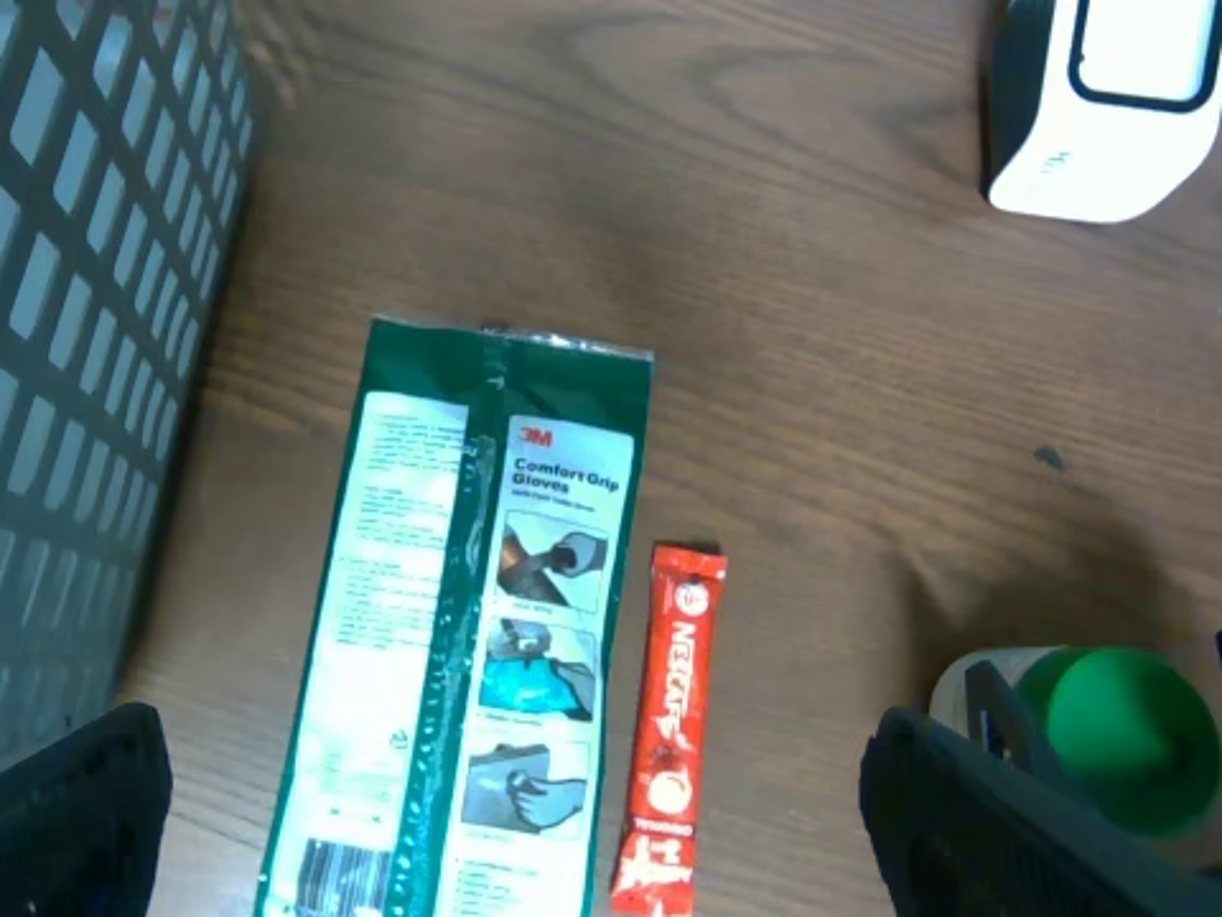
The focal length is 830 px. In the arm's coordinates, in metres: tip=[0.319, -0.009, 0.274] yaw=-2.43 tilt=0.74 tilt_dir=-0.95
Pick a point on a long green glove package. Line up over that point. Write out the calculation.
Long green glove package: pixel (439, 793)
Going straight down, the gripper lands at: (457, 709)
Gap right in the image ≈ -0.007 m
Gap up in the image ≈ -0.034 m
Image right, in the arm's axes = (cos(yaw), sin(yaw)) = (cos(-2.43), sin(-2.43)) = (-0.757, -0.653)
Image up, in the arm's axes = (-sin(yaw), cos(yaw)) = (0.653, -0.757)
Move = gap right · image right + gap up · image up = -0.007 · (-0.757, -0.653) + (-0.034) · (0.653, -0.757) = (-0.017, 0.030) m
Goal = tip + move = (0.319, -0.009) + (-0.017, 0.030) = (0.302, 0.021) m
Distance to move = √((-0.017)² + 0.030²) = 0.034 m
Lined up already (within 0.02 m)? 0.034 ≥ 0.02, so no
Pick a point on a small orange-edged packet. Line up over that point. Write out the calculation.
Small orange-edged packet: pixel (653, 880)
Going straight down, the gripper lands at: (457, 709)
Gap right in the image ≈ 0.083 m
Gap up in the image ≈ -0.069 m
Image right, in the arm's axes = (cos(yaw), sin(yaw)) = (cos(-2.43), sin(-2.43)) = (-0.757, -0.653)
Image up, in the arm's axes = (-sin(yaw), cos(yaw)) = (0.653, -0.757)
Move = gap right · image right + gap up · image up = 0.083 · (-0.757, -0.653) + (-0.069) · (0.653, -0.757) = (-0.108, -0.002) m
Goal = tip + move = (0.319, -0.009) + (-0.108, -0.002) = (0.211, -0.011) m
Distance to move = √((-0.108)² + (-0.002)²) = 0.108 m
Lined up already (within 0.02 m)? 0.108 ≥ 0.02, so no
